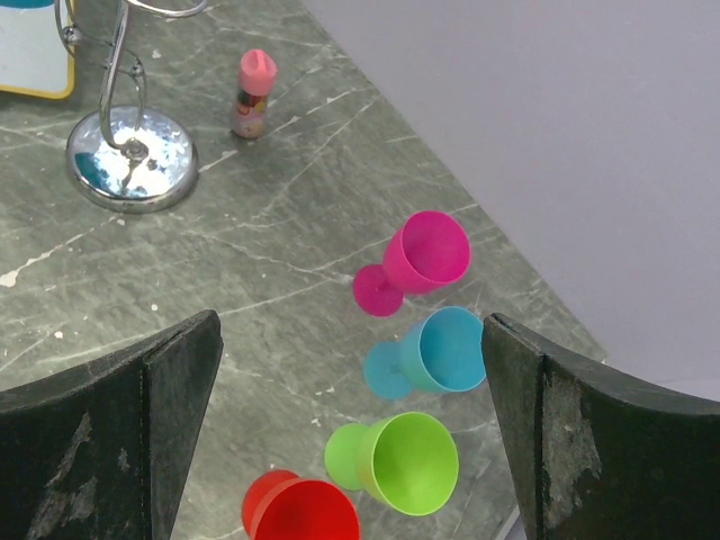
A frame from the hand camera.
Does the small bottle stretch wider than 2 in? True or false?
false

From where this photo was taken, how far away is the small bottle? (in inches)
The small bottle has a depth from the camera of 20 in.

